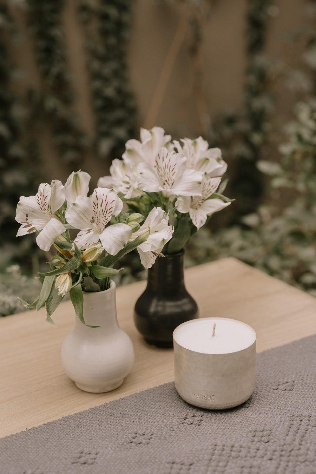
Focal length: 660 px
I'm curious how wide the candle is. (Unit: mm) Just the number.
=> 76
I'm curious how wide the white alstroemeria flower seen at x=41, y=214 is. (Unit: mm) Just the number.
=> 59
I'm curious how wide the black ceramic vase seen at x=164, y=301 is. (Unit: mm) Just the number.
=> 64
